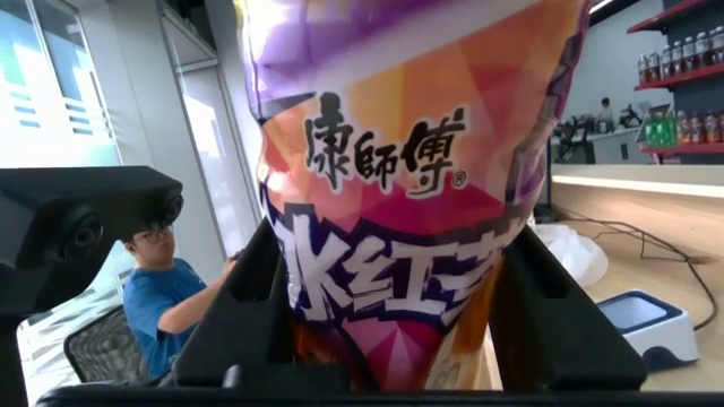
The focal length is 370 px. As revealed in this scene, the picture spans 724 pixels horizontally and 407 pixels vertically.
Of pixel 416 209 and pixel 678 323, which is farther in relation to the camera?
pixel 678 323

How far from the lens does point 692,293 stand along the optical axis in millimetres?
623

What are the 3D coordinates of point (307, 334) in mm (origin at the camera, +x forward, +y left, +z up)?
(83, 12, -29)

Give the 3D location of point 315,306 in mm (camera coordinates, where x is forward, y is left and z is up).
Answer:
(77, 9, -21)

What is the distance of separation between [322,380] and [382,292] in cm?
2.0

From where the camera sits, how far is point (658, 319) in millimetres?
455

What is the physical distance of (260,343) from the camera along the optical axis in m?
0.071

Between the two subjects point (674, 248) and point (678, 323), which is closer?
point (678, 323)

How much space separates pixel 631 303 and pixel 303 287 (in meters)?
0.587

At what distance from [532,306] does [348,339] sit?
39 millimetres

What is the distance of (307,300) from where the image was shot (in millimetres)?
76

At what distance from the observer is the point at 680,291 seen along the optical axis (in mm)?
635

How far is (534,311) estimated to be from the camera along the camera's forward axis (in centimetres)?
7.7

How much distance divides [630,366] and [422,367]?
0.130 ft

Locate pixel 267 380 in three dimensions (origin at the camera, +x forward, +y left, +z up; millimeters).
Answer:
(61, 15, -29)

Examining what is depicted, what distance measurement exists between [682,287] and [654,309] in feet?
0.818

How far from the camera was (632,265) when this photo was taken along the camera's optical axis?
30.19 inches

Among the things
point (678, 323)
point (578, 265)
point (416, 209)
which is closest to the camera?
point (416, 209)

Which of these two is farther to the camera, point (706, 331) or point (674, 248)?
point (674, 248)

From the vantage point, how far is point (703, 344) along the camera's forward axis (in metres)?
0.485

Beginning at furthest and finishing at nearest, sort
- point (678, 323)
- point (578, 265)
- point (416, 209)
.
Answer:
point (578, 265) → point (678, 323) → point (416, 209)

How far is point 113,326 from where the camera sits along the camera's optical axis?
1.641 meters

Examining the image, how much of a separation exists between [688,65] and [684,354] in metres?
2.451
